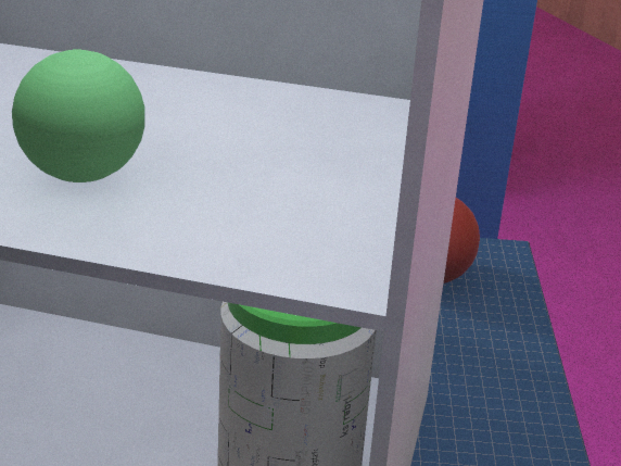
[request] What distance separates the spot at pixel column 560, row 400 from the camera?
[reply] That's 786 millimeters.
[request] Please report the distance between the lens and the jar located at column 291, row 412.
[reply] Depth: 588 millimeters.
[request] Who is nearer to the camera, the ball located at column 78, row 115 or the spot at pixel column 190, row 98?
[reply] The ball located at column 78, row 115 is closest.
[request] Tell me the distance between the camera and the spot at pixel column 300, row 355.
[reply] Estimated at 571 millimeters.
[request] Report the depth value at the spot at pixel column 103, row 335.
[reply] I'd estimate 806 millimeters.
